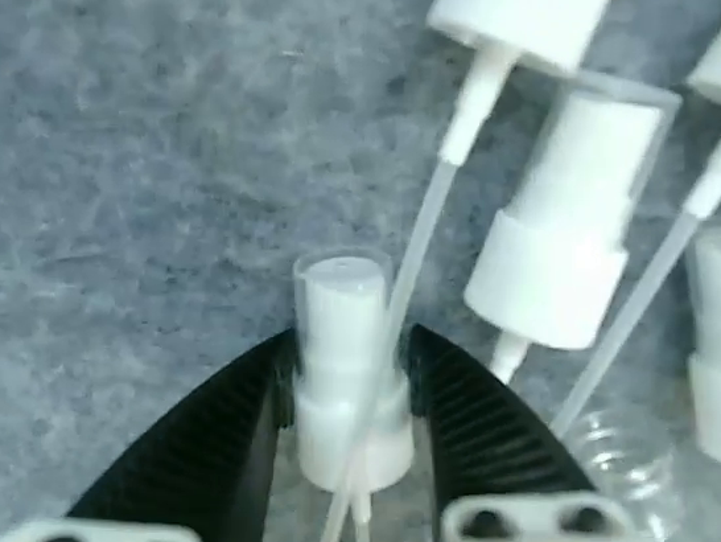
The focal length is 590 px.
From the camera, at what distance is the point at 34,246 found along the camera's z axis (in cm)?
9.8

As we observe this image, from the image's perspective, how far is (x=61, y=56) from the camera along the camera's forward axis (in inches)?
3.35

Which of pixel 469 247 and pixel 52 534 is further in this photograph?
pixel 469 247

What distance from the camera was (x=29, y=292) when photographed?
0.102 metres

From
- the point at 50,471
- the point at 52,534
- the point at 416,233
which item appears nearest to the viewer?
the point at 52,534

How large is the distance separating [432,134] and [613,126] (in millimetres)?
25

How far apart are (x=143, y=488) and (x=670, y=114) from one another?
0.095 meters

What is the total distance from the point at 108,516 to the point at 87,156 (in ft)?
0.174

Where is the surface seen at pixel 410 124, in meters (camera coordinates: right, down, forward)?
(0.007, -0.022, 0.090)

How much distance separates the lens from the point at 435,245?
0.099m

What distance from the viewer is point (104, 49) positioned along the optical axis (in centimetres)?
8.5

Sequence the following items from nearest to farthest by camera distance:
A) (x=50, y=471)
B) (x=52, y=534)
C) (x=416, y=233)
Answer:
(x=52, y=534)
(x=416, y=233)
(x=50, y=471)

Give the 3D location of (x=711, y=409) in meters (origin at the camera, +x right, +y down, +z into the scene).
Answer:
(0.060, 0.023, 0.104)

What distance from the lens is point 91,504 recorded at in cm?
8.3

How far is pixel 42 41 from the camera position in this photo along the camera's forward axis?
84mm

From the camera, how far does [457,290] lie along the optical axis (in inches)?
4.08

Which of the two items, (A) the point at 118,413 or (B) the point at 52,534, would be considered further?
(A) the point at 118,413

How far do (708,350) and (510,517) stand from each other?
0.161ft

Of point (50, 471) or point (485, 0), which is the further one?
point (50, 471)

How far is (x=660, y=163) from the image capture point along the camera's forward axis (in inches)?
3.67

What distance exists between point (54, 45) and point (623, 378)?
0.354 feet

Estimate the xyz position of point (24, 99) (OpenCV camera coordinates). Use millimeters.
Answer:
(-51, -26, 88)
